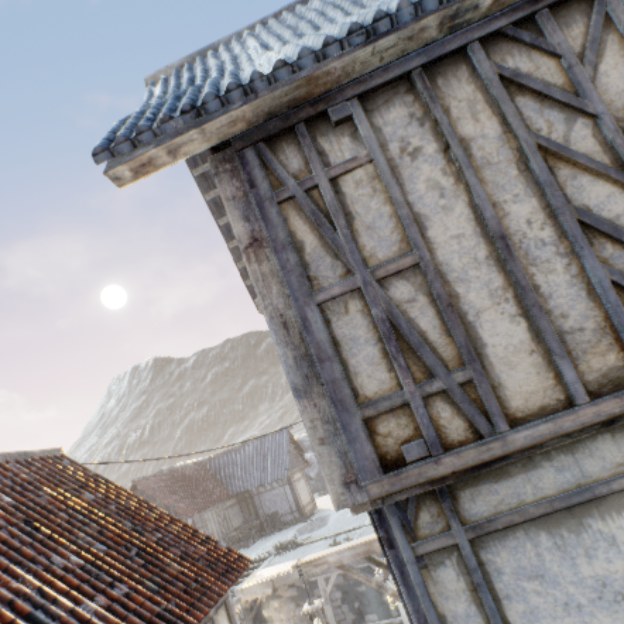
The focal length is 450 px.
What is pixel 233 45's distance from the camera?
243 inches

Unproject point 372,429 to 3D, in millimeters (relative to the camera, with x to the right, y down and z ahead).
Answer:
(416, 839, 3152)

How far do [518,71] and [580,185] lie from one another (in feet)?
3.28

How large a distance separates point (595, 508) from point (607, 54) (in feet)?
10.9

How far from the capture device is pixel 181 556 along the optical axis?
6.41 meters

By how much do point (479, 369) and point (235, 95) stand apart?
2.60m

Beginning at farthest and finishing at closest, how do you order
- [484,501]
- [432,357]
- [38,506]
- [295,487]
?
[295,487] > [38,506] > [484,501] > [432,357]

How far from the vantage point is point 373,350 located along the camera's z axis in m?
3.28

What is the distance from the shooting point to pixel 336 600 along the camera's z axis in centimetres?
1638

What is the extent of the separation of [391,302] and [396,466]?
115 centimetres

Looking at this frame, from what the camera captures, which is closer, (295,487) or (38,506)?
(38,506)

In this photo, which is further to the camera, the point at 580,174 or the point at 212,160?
the point at 212,160

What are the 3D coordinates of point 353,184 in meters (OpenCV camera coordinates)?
(0.31, -0.97, 3.59)

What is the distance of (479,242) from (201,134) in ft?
7.25

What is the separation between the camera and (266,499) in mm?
29515

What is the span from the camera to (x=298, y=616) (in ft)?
54.7

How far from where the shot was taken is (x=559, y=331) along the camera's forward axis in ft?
10.3

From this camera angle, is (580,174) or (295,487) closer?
(580,174)

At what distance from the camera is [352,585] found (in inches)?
645

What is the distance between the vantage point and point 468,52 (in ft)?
12.2

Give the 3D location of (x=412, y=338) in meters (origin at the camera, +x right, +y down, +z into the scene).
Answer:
(0.70, 0.20, 3.23)

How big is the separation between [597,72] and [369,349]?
2577 millimetres

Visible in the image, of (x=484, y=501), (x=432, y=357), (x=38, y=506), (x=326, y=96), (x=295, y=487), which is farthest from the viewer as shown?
(x=295, y=487)
